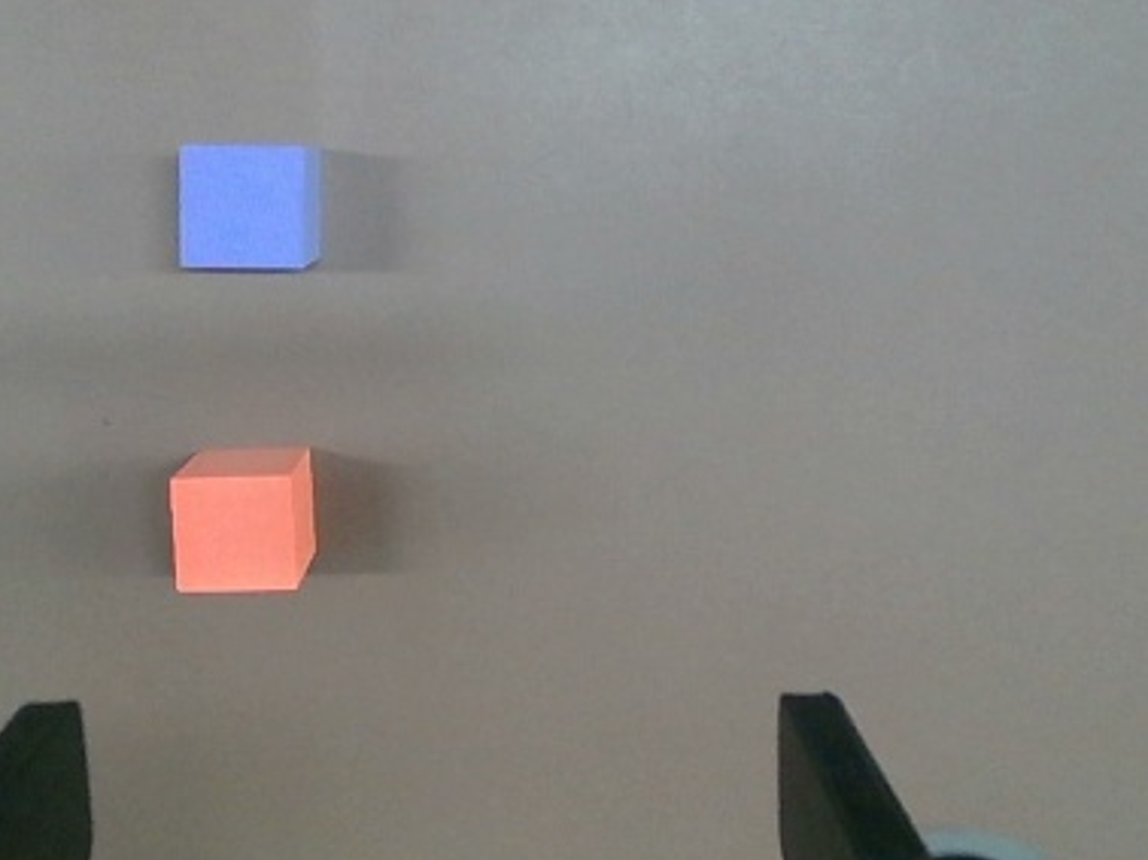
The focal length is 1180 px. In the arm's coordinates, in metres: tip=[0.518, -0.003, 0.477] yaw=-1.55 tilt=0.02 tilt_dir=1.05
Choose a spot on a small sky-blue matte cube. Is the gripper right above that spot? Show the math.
Small sky-blue matte cube: pixel (250, 196)
Spot straight below the gripper: (501, 309)
Gap right in the picture ~ -0.119 m
Gap up in the picture ~ 0.063 m
Picture right, in the arm's axes = (cos(yaw), sin(yaw)) = (cos(-1.55), sin(-1.55)) = (0.021, -1.000)
Picture up, in the arm's axes = (-sin(yaw), cos(yaw)) = (1.000, 0.021)
Move = gap right * picture right + gap up * picture up = -0.119 * (0.021, -1.000) + 0.063 * (1.000, 0.021) = (0.061, 0.120) m
Target = tip + move = (0.518, -0.003) + (0.061, 0.120) = (0.579, 0.117) m
Distance to move = sqrt(0.061**2 + 0.120**2) = 0.135 m
Lined up (within 0.02 m)? 0.135 >= 0.02, so no
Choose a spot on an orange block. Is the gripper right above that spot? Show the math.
Orange block: pixel (244, 499)
Spot straight below the gripper: (501, 309)
Gap right in the picture ~ -0.129 m
Gap up in the picture ~ -0.088 m
Picture right, in the arm's axes = (cos(yaw), sin(yaw)) = (cos(-1.55), sin(-1.55)) = (0.021, -1.000)
Picture up, in the arm's axes = (-sin(yaw), cos(yaw)) = (1.000, 0.021)
Move = gap right * picture right + gap up * picture up = -0.129 * (0.021, -1.000) + (-0.088) * (1.000, 0.021) = (-0.091, 0.127) m
Target = tip + move = (0.518, -0.003) + (-0.091, 0.127) = (0.427, 0.124) m
Distance to move = sqrt((-0.091)**2 + 0.127**2) = 0.156 m
Lined up (within 0.02 m)? 0.156 >= 0.02, so no
